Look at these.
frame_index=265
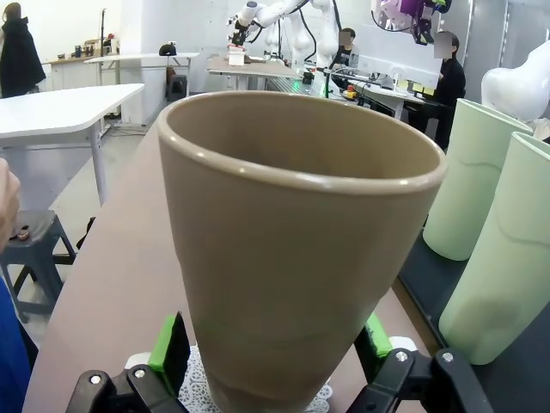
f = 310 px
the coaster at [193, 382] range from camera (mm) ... 165
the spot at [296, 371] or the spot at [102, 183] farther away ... spot at [102, 183]
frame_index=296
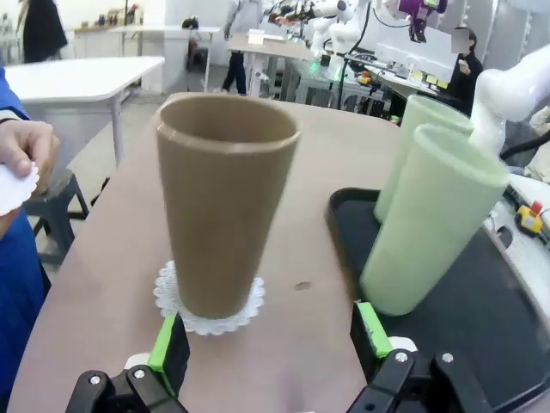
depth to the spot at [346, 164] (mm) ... 513
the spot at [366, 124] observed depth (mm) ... 723
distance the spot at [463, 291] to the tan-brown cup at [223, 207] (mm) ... 305
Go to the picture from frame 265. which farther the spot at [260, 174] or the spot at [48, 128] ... spot at [48, 128]
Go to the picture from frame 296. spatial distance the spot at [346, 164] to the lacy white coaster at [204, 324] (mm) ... 369
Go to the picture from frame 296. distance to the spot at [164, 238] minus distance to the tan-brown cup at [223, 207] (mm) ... 144
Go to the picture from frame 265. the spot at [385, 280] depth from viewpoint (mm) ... 81
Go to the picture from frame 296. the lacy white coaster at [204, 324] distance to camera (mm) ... 240
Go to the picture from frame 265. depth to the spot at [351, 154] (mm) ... 124
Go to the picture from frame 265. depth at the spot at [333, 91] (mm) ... 1949
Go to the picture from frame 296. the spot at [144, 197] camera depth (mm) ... 358
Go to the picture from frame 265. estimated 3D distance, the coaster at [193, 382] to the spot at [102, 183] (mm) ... 950
